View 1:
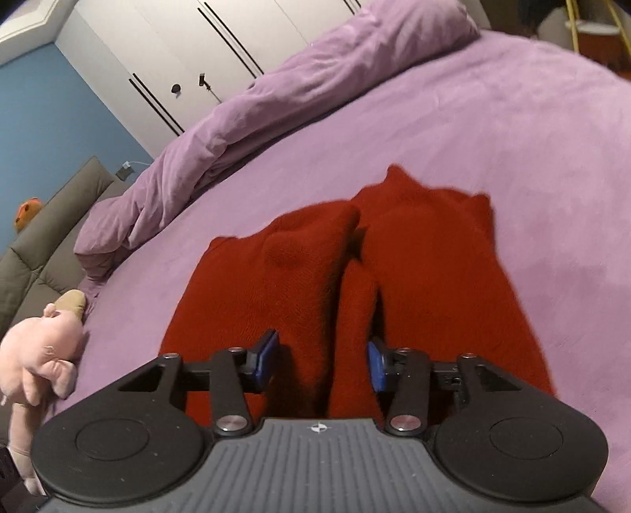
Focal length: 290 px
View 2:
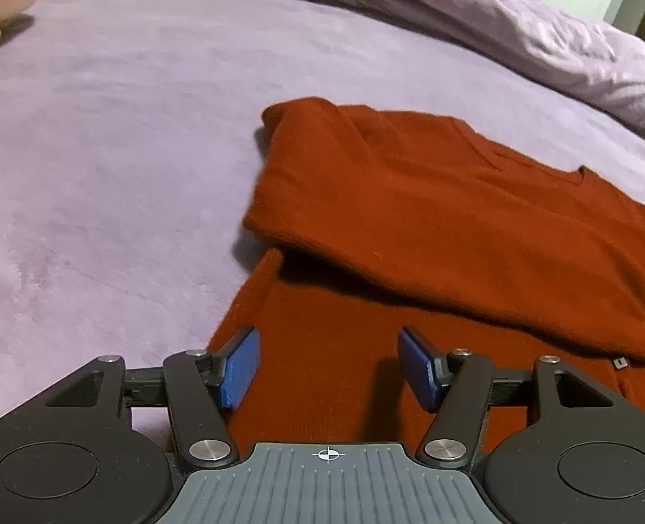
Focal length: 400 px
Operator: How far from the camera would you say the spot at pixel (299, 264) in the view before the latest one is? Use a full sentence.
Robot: The scene depth at the spot at pixel (299, 264) in the view before the latest one is 6.2in.
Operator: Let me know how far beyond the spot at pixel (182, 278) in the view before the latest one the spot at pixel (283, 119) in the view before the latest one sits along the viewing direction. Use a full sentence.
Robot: Taking the spot at pixel (182, 278) in the view before the latest one as the reference, the spot at pixel (283, 119) in the view before the latest one is farther away by 6.7in.
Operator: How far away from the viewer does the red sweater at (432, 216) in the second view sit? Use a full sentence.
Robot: The scene depth at the red sweater at (432, 216) in the second view is 9.4in.
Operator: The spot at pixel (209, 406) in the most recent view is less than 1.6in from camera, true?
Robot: No.
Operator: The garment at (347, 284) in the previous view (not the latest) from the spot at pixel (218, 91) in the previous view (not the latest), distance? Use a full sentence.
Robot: In the real scene, the garment at (347, 284) in the previous view (not the latest) and the spot at pixel (218, 91) in the previous view (not the latest) are separated by 85.2in, point to point.
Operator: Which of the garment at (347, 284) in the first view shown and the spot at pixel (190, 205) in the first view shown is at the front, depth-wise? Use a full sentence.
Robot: Between the garment at (347, 284) in the first view shown and the spot at pixel (190, 205) in the first view shown, the one closer to the camera is the garment at (347, 284) in the first view shown.
